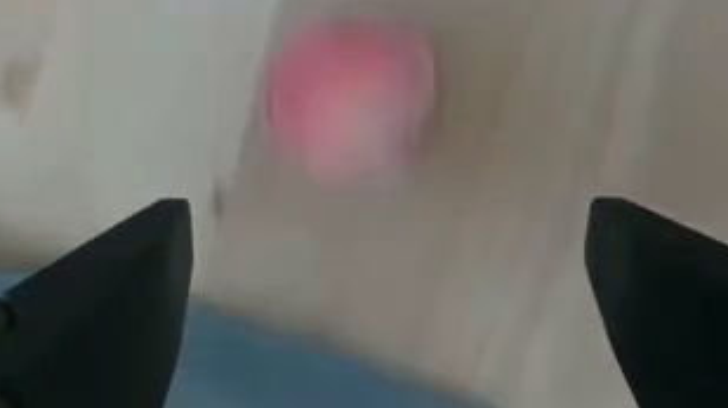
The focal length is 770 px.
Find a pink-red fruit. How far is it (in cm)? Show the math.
Location: (349, 100)
Edge pixels: (267, 100), (434, 100)
Apparent span = 434 - 267 = 167 px
True span: about 3.3 cm
Depth = focal length * true span / apparent span = 770 * 3.3 / 167 = 15.2 cm
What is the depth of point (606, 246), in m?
0.101
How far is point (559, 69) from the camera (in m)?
0.146
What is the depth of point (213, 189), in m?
0.159
